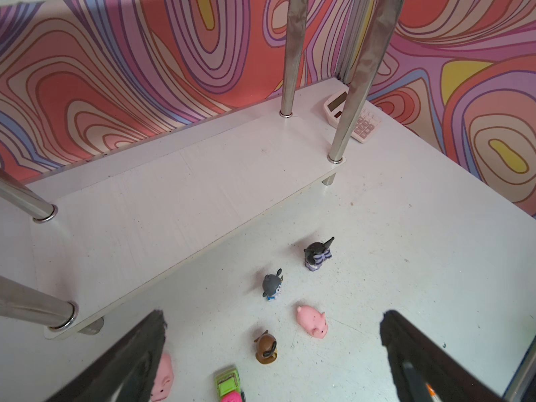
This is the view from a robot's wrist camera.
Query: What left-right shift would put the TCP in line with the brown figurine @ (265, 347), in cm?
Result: left 0.8 centimetres
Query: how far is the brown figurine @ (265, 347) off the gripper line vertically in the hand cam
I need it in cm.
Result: down 19.5 centimetres
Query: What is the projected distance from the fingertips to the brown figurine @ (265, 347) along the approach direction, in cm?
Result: roughly 10.9 centimetres
